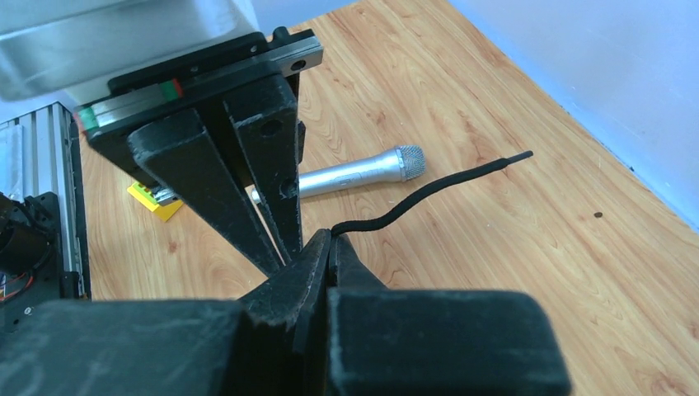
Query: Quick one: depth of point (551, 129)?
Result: Its depth is about 0.501 meters.
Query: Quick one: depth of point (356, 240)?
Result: Its depth is about 0.455 meters.
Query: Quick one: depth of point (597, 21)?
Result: Its depth is about 0.432 meters.
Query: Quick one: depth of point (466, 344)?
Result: Its depth is about 0.031 meters.
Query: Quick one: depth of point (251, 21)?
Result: Its depth is about 0.108 meters.
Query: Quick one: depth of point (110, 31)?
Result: Its depth is about 0.081 meters.
